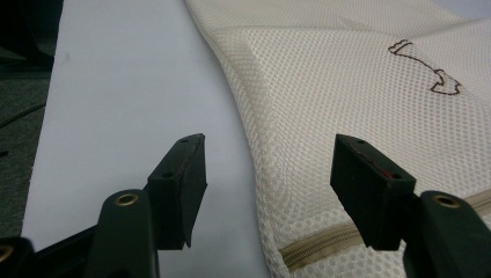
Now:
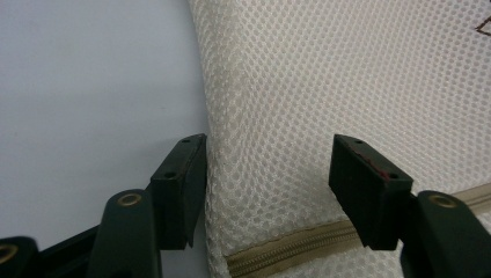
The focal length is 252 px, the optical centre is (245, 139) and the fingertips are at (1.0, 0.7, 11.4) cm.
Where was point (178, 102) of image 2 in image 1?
[226, 147]
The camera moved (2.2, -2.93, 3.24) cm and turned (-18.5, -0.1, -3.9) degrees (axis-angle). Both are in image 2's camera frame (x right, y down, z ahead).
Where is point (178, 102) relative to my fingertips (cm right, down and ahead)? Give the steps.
Match in image 1: (226, 147)
Lens distortion: small
With the camera's turn undone = (226, 147) rotated by (18.5, 0.1, 3.9) degrees = (228, 62)
Shift in x = 228 - 178 = 50 px
Pixels from centre = 228 - 245 = -17 px
Depth = (focal length * move right - pixels from centre * move ahead) / shift = (252 * 2.2 - (-17) * 3.24) / 50 = (554.4 - (-55.08)) / 50 = 609.48 / 50 = 12.2 cm
Right of the camera = (x - centre x) * depth / focal length = (178 - 245) * 12.2 / 252 = -3.2 cm
Down from the camera = (y - centre y) * depth / focal length = (102 - 139) * 12.2 / 252 = -1.8 cm
Offset = (right, down, depth) - fingertips = (-3.2, -1.8, 12.2) - (1.0, 0.7, 11.4) = (-4.2, -2.5, 0.8) cm
Between the fingers? no
